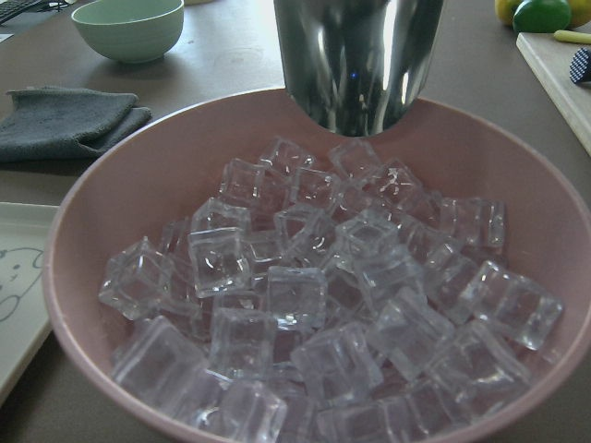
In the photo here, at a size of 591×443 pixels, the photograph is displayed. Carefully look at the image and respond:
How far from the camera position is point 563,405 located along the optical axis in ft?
0.658

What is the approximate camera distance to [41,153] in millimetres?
358

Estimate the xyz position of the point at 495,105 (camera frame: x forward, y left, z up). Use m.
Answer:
(0.425, -0.197, 0.117)

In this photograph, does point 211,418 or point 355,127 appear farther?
point 355,127

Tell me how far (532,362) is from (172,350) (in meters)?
0.123

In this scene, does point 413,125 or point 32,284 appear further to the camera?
point 32,284

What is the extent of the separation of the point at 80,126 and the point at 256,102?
22.3 centimetres

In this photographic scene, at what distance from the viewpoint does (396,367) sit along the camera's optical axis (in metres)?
0.158

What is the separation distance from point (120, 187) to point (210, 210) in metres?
0.046

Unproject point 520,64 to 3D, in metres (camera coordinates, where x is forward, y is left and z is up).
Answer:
(0.500, -0.262, 0.187)

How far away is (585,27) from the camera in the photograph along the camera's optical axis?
1.913 ft

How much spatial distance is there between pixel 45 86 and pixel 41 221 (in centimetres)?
22.1

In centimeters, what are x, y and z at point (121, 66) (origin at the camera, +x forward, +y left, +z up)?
(53.2, 21.6, 19.5)

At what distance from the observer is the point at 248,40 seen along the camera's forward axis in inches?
23.27

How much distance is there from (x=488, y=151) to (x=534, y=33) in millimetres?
424

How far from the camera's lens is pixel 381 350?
0.520 ft

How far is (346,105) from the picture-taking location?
208 millimetres

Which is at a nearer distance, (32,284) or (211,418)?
(211,418)

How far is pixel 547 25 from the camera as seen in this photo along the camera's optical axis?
0.530 metres

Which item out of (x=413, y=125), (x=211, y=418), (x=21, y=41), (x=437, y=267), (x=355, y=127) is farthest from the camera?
(x=21, y=41)

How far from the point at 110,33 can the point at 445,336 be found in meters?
0.498

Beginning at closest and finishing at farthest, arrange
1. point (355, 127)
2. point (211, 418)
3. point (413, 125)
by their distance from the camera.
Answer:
point (211, 418) → point (355, 127) → point (413, 125)

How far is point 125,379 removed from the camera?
13.6 centimetres
